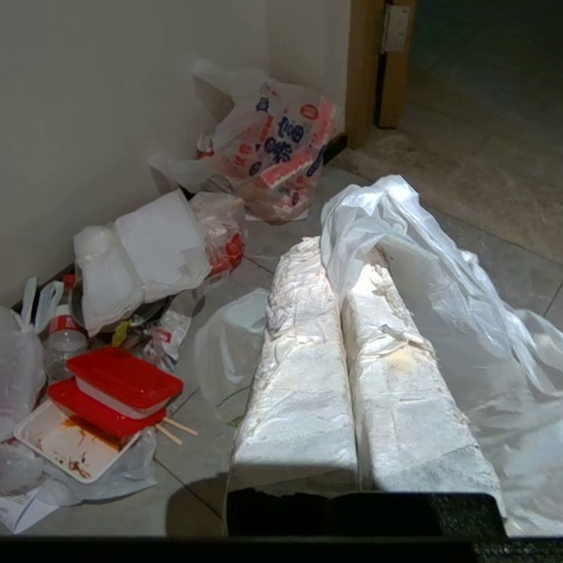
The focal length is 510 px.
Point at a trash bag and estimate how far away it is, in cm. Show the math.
Location: (273, 134)
Edge pixels: (230, 190), (273, 80)
Span in pixels = sqrt((273 - 230)^2 + (190 - 80)^2) = 118 px
Physical span ≈ 24.2 cm
Distance from the camera = focal length * physical span / span in pixels = 510 * 24.2 / 118 = 104.6 cm
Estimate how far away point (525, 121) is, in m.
1.355
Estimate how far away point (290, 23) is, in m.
1.066
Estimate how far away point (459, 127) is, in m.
1.345
